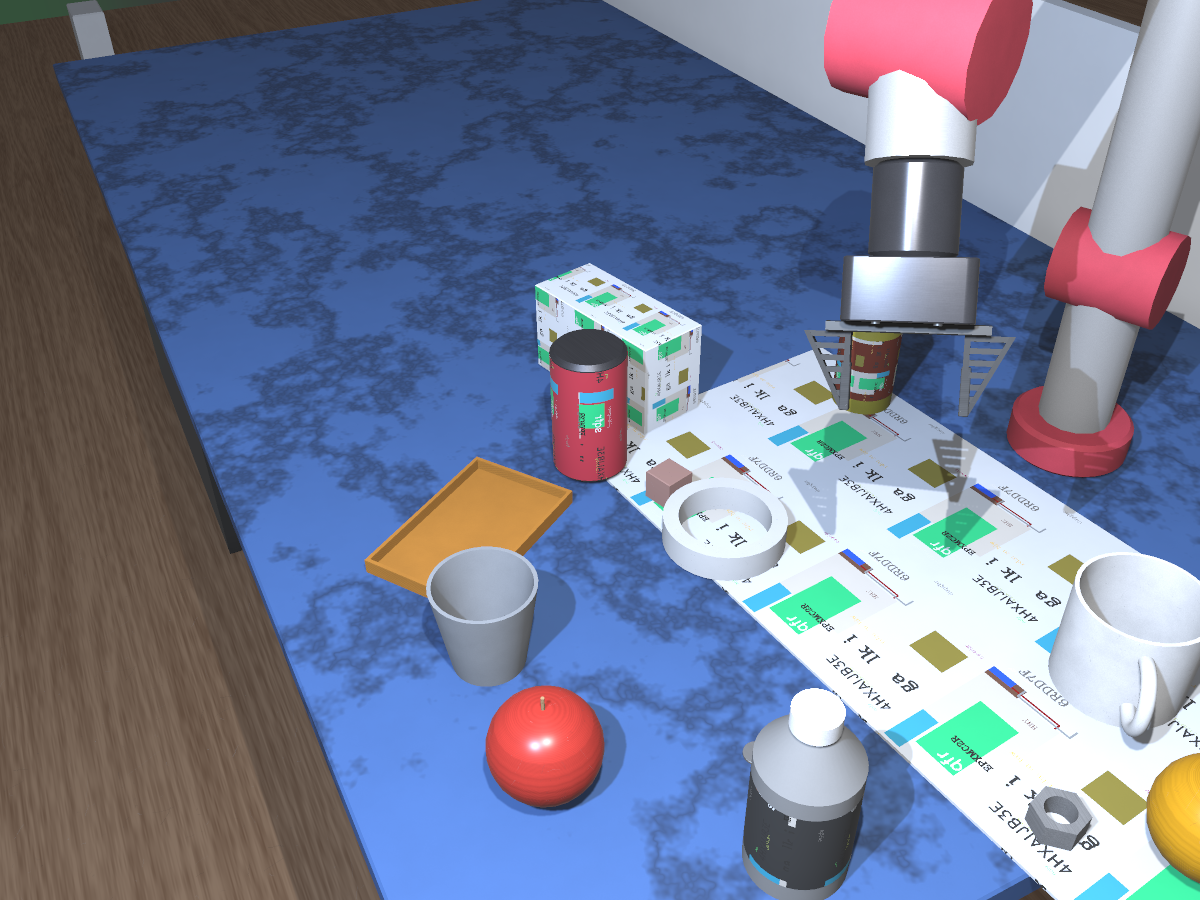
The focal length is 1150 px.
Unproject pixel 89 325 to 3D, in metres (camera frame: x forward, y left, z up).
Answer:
(2.566, 1.138, 0.278)

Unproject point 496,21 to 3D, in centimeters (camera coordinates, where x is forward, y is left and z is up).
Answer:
(210.3, 18.9, 78.3)

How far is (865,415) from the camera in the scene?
109.1 cm

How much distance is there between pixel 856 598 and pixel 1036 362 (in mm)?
419

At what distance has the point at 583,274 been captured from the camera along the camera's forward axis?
112.7 centimetres

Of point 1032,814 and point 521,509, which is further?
point 521,509

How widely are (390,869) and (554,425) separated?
40.9cm

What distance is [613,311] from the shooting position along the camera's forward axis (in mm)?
1069

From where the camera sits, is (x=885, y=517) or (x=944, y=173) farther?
(x=885, y=517)

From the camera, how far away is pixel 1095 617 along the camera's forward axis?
0.763m

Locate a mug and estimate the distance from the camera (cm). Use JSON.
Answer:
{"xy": [1119, 660], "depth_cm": 76.1}

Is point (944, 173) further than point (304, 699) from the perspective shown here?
No

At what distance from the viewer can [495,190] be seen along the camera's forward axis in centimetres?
151.2

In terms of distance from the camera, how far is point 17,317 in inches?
102.23

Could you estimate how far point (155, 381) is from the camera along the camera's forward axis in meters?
2.382

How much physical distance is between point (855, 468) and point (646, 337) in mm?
220

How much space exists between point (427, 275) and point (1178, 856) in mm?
952

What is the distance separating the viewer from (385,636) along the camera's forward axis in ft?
2.851
